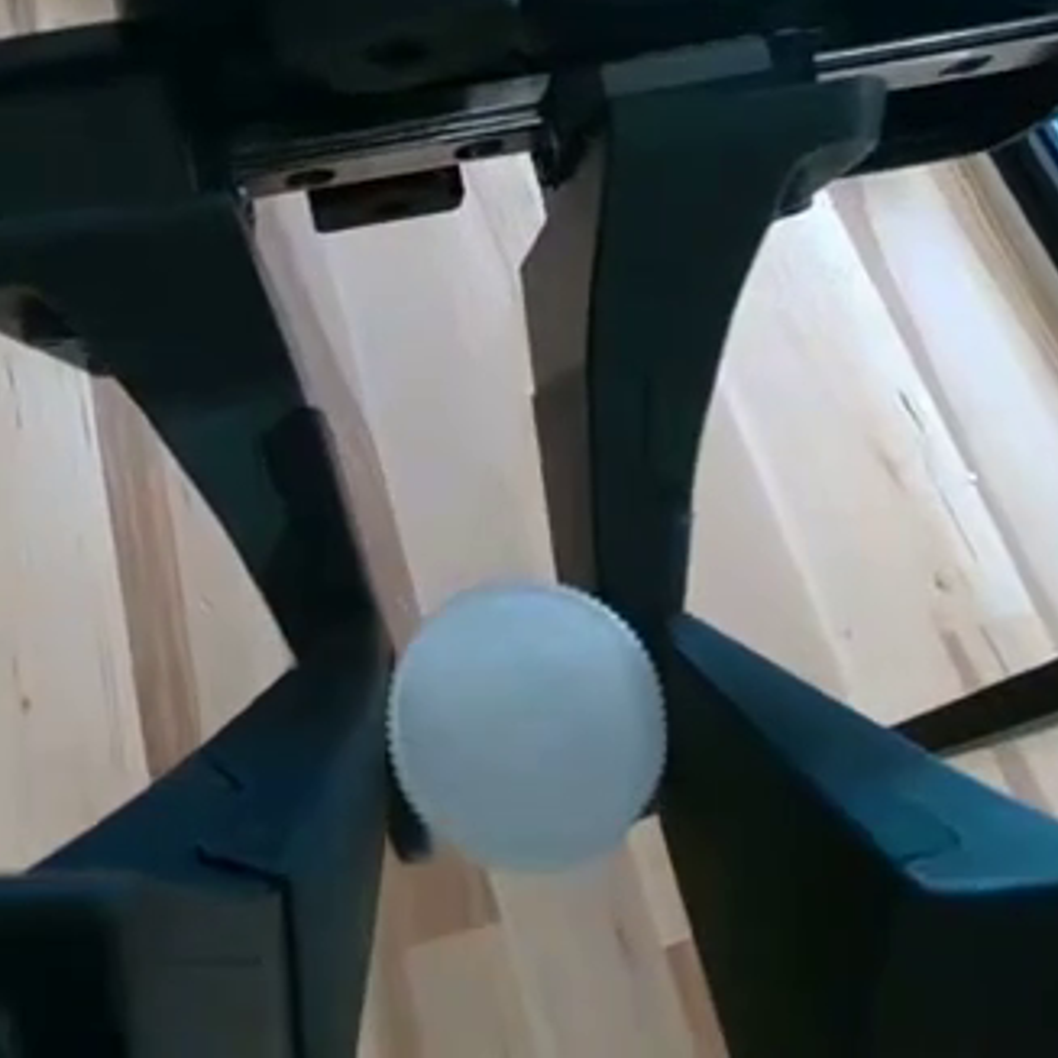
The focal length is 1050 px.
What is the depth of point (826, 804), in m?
0.07
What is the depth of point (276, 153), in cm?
11.9
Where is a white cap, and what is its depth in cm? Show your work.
Position in the image: (525, 713)
Opposite edges: (527, 584), (527, 868)
Apparent size = 868 − 584 = 284 px
Physical size ≈ 2.5 cm
Distance = focal length × physical size ÷ apparent size = 1050 × 2.5 ÷ 284 = 9.2 cm
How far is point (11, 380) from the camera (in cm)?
33.8
